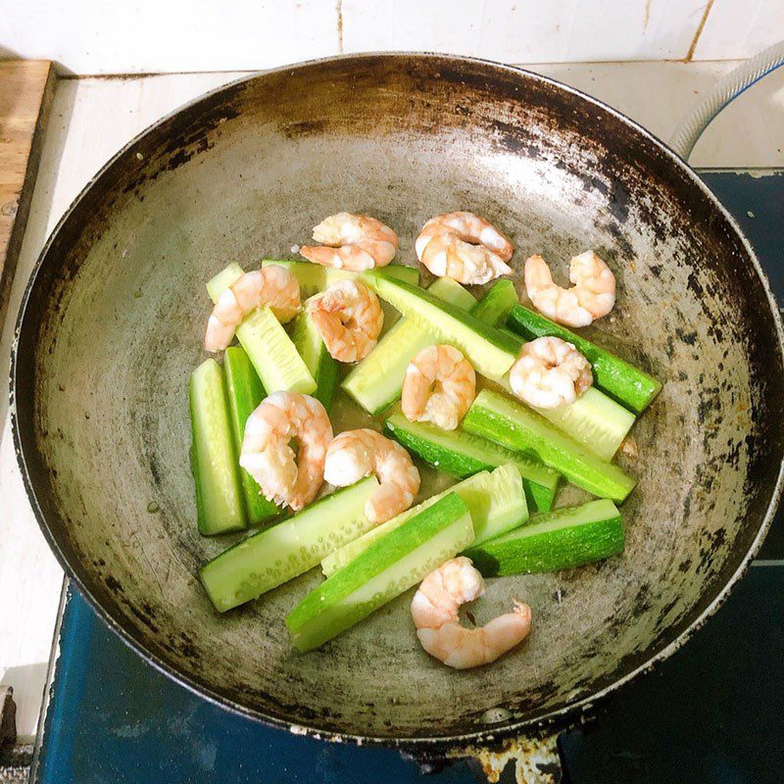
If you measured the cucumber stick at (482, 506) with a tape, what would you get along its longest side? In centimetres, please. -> 9.2 cm
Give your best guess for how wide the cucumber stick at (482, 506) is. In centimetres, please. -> 2.6 cm
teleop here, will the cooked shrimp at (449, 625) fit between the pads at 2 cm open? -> Nope
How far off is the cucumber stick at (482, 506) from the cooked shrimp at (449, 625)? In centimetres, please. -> 5.7 cm
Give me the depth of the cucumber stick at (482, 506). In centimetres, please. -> 48.0 cm
